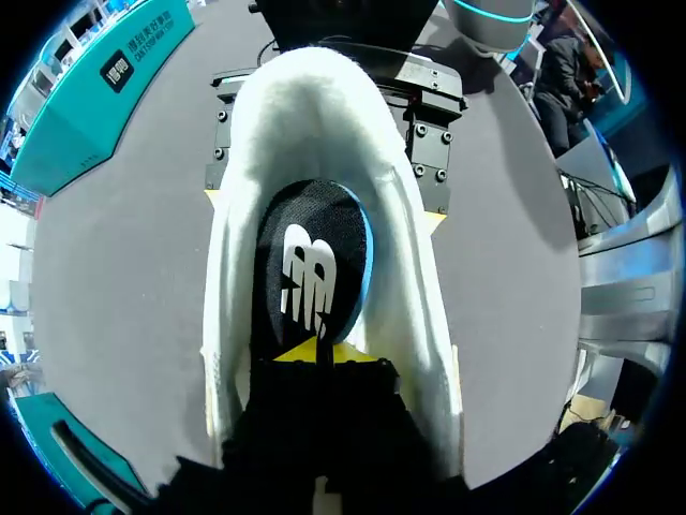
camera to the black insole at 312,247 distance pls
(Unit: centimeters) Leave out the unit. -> 10.3
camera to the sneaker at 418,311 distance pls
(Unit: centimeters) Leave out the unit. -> 6.6
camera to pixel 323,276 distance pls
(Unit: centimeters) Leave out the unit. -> 10.5
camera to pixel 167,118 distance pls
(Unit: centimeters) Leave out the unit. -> 16.7
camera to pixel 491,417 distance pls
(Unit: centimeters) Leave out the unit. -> 13.7
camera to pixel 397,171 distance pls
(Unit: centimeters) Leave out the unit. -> 6.4
